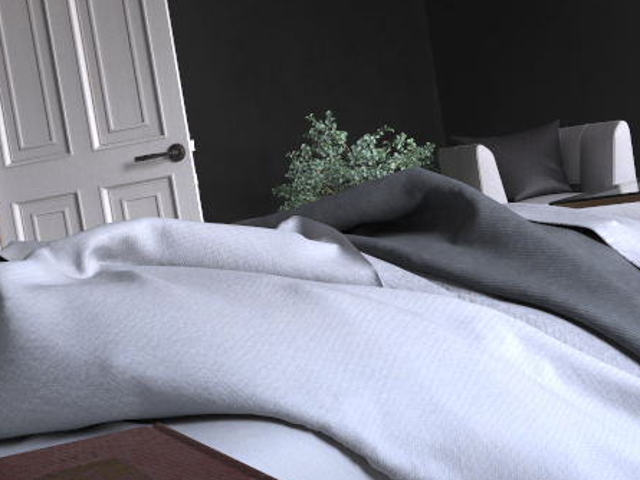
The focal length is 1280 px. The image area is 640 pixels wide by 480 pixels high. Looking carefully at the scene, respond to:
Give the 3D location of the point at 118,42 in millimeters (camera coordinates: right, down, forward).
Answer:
(-880, -867, 5552)

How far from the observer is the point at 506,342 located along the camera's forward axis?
171cm

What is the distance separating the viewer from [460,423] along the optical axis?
1.56m

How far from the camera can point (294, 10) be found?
25.7 ft

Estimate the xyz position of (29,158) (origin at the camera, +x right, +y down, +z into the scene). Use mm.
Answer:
(-1336, -378, 5789)

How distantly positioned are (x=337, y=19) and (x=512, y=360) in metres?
6.68

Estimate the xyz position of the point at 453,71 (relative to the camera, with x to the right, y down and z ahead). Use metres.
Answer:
(0.90, -1.15, 8.97)

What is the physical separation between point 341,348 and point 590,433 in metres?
0.34

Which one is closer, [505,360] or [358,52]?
[505,360]

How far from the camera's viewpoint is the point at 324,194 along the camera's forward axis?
23.7ft

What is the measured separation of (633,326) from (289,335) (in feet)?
1.83

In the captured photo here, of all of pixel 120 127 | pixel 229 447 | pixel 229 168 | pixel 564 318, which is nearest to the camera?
pixel 229 447

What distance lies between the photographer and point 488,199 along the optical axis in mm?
2028

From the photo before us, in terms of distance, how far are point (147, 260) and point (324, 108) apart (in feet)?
20.6

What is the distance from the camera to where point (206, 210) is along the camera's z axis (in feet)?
23.2

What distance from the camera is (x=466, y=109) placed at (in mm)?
8949

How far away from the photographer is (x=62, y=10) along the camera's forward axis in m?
5.61

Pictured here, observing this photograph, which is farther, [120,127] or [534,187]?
[534,187]

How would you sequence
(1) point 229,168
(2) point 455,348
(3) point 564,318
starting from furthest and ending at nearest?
(1) point 229,168 > (3) point 564,318 > (2) point 455,348

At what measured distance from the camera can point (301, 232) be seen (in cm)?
192

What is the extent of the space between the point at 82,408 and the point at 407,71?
752cm

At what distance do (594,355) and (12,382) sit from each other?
2.71 ft

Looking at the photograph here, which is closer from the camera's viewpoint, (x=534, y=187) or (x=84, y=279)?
(x=84, y=279)
